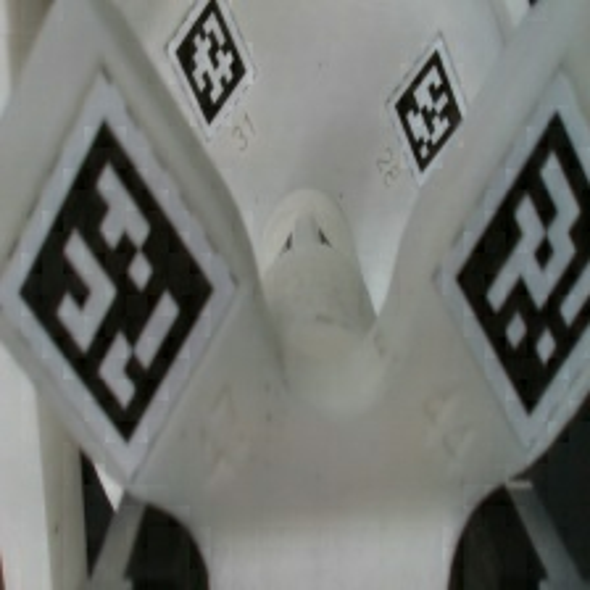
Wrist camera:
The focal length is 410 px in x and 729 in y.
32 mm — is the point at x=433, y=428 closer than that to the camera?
nope

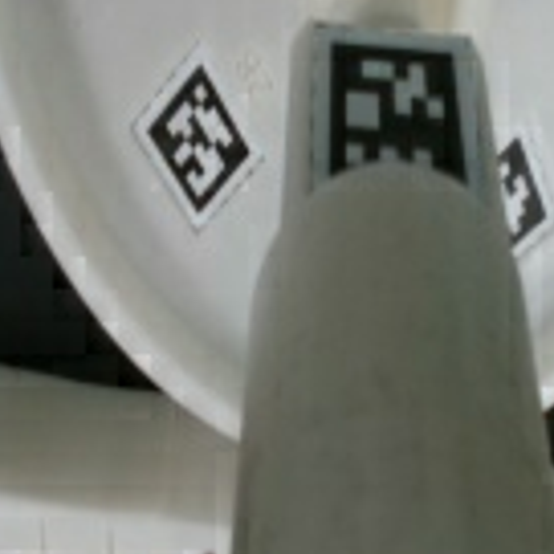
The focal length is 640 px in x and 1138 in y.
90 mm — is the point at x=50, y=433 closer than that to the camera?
nope

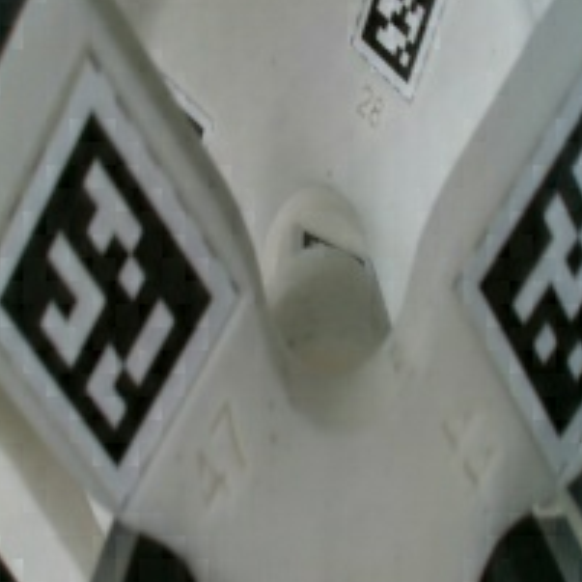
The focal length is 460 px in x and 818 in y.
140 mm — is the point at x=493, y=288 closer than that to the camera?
yep

